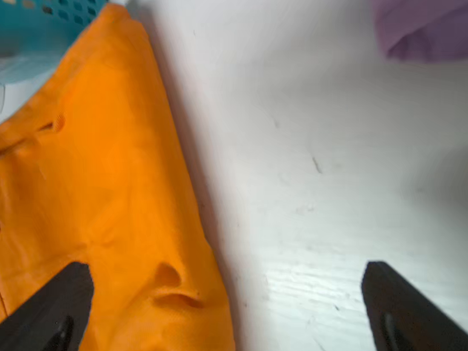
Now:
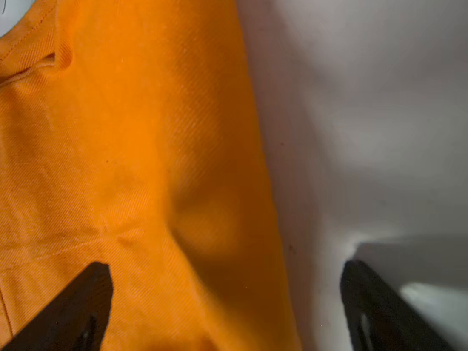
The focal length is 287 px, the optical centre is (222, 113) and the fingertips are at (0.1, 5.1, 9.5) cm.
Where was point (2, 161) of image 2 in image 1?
[6, 207]
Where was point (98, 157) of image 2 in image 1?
[83, 190]
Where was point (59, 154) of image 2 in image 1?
[51, 195]
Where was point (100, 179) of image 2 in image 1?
[85, 206]
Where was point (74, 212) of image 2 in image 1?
[66, 235]
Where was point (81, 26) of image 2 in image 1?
[75, 100]
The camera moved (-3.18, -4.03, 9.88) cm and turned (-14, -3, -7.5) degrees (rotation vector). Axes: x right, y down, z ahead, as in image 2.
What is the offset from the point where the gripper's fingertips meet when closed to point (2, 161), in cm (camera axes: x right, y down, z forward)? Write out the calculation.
Match in image 1: (6, 207)
Lens distortion: small, but non-square pixels can throw off triangulation
Estimated depth ~ 18.2 cm
Right of the camera ~ -14.0 cm
Down from the camera ~ 2.9 cm
From the fingertips = (right, down, depth) - fingertips = (-14.0, 2.9, 18.2) - (0.1, 5.1, 9.5) = (-14.1, -2.2, 8.7) cm
Would the fingertips close on that exact spot? no
